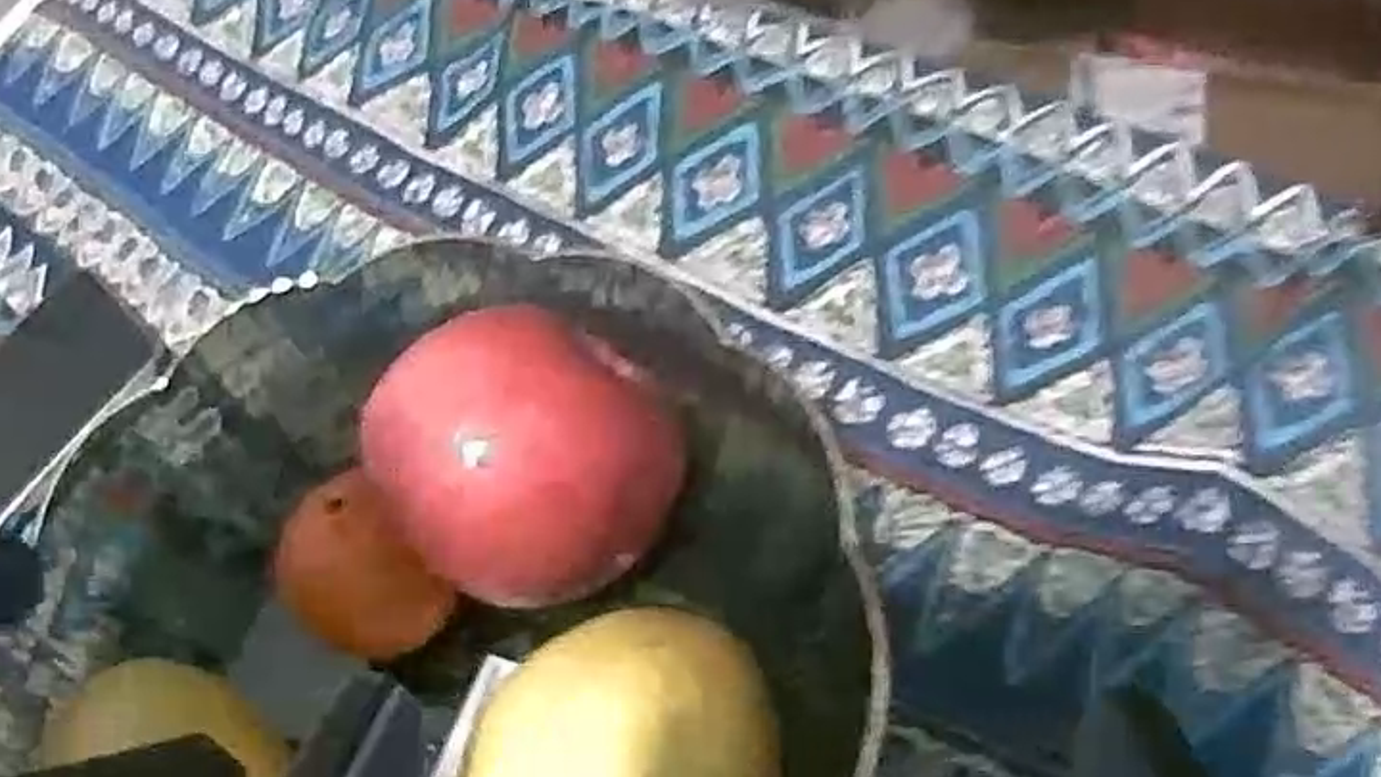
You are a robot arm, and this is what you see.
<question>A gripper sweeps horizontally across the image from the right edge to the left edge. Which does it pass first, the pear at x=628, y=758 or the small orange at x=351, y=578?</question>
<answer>the pear</answer>
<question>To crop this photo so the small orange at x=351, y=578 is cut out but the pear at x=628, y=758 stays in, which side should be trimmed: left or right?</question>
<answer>left</answer>
